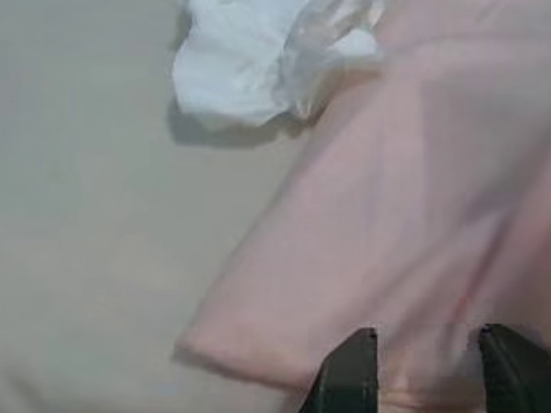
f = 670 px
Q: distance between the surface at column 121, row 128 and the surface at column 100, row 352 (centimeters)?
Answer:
6.7 cm
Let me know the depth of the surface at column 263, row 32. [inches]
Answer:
7.5 in
